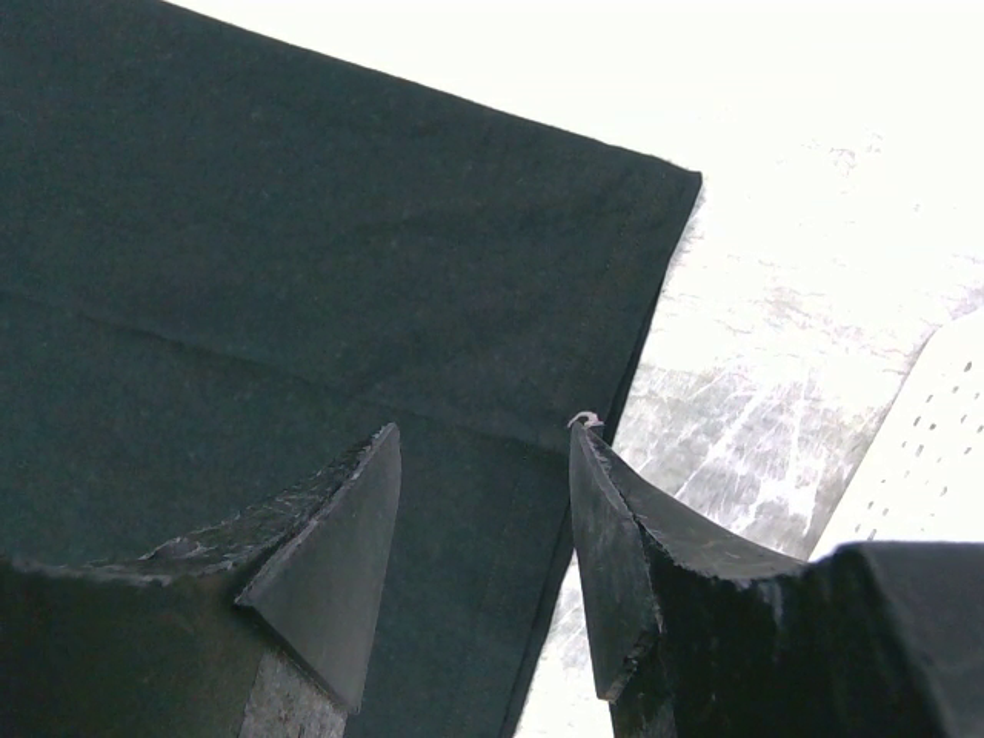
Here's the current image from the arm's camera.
range to the black cloth at pixel (279, 249) from gripper tips	13 centimetres
